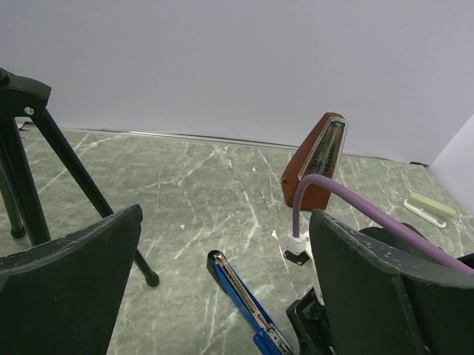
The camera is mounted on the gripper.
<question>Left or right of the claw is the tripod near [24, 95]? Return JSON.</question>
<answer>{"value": "left"}</answer>
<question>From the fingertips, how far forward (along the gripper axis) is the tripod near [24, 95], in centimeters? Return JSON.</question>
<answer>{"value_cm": 9.2}</answer>
